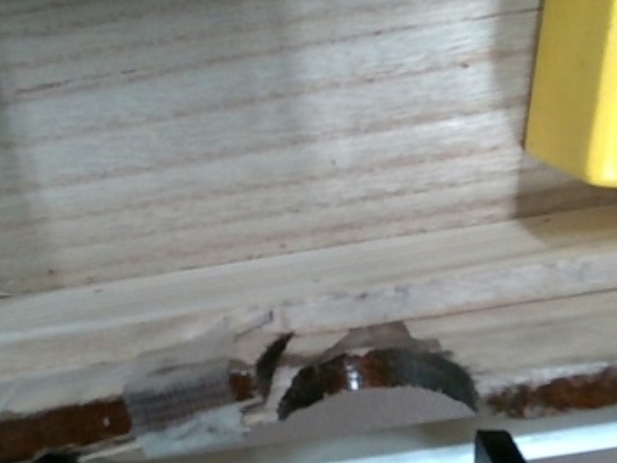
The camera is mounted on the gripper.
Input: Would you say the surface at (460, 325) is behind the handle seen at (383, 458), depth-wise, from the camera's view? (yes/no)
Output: no
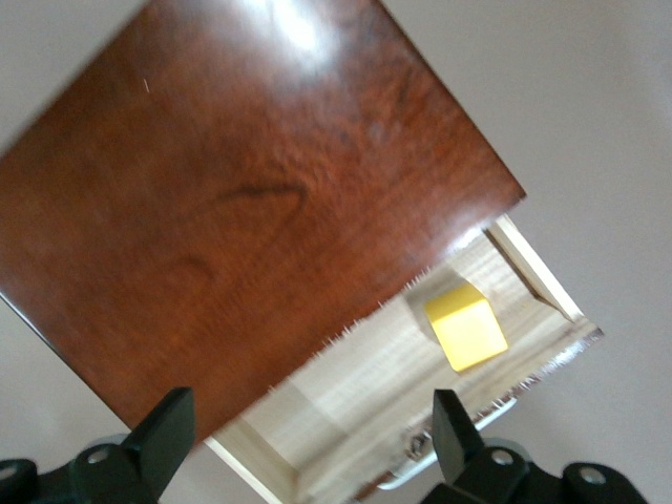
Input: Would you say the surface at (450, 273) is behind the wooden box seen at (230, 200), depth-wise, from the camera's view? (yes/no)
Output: yes
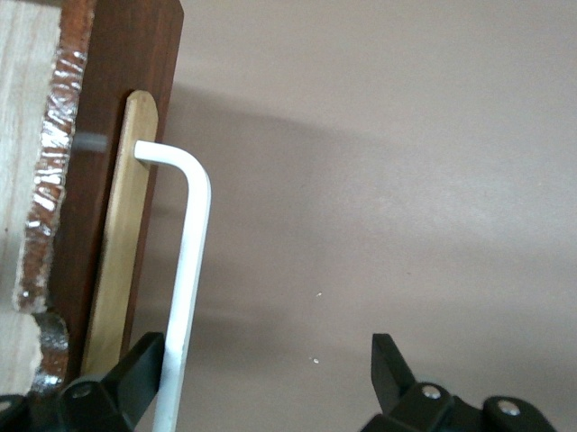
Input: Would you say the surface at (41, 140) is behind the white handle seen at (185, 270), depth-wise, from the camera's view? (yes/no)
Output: no
